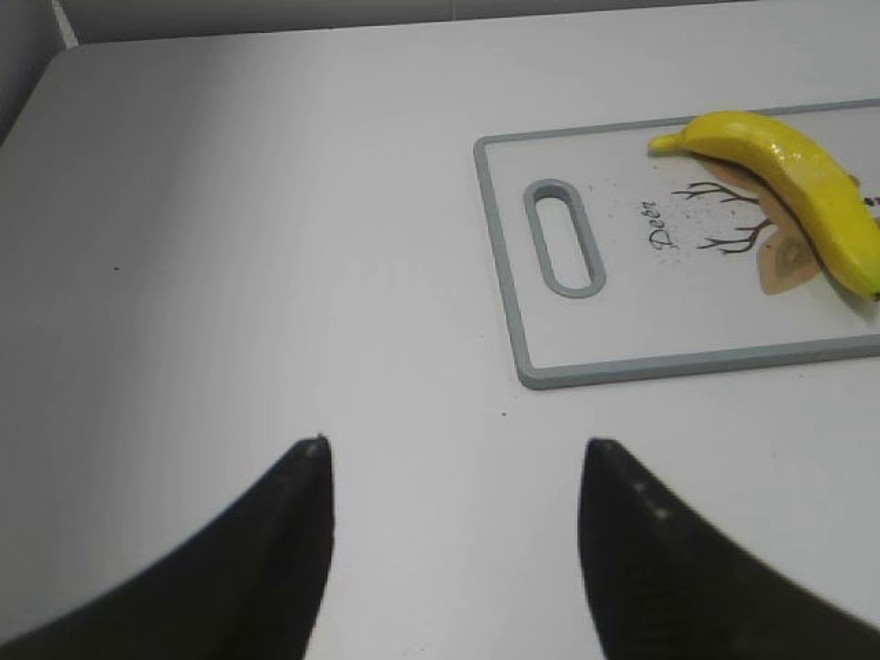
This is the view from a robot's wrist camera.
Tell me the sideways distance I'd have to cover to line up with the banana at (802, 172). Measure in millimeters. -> 229 mm to the right, approximately.
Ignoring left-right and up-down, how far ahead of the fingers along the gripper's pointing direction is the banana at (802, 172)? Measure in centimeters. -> 34.6 cm along the approach axis.
